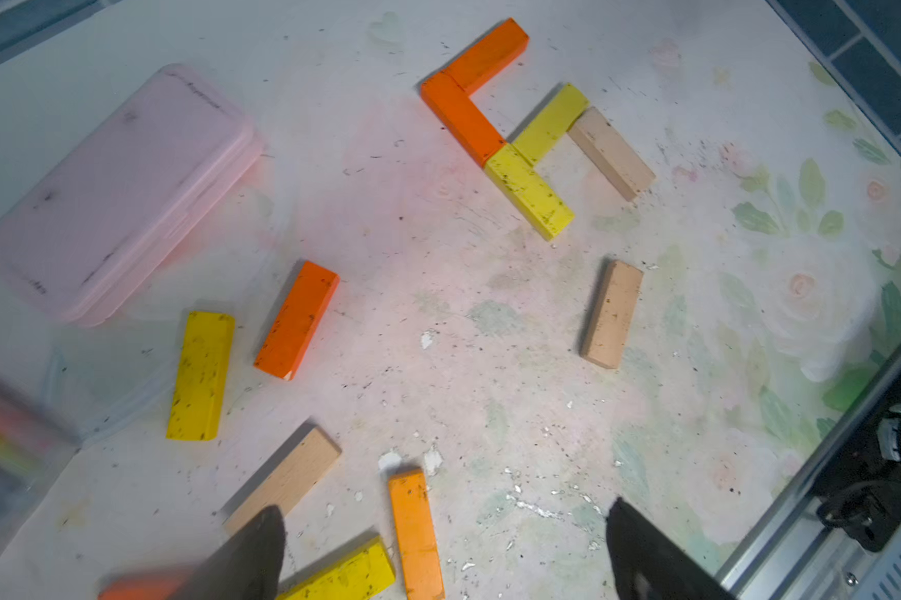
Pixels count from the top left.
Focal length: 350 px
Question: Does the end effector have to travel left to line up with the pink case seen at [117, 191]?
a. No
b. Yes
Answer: b.

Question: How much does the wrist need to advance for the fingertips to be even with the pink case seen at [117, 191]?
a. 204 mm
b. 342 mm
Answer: a.

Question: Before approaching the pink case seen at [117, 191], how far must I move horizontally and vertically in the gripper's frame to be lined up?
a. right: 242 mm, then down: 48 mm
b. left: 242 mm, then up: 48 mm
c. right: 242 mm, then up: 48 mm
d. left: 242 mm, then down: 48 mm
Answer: b.

